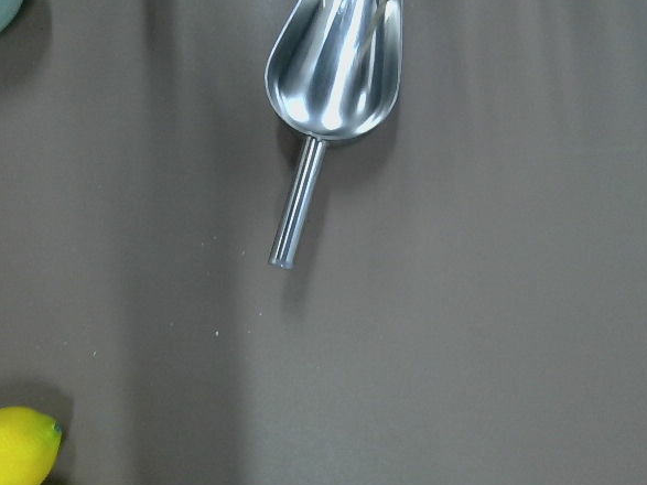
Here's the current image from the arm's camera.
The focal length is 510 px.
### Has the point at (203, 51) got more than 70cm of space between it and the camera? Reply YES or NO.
NO

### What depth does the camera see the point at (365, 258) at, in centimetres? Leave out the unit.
41

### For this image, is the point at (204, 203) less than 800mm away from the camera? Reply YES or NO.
YES

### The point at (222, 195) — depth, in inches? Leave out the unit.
16

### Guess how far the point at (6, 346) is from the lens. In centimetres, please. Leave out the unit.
41

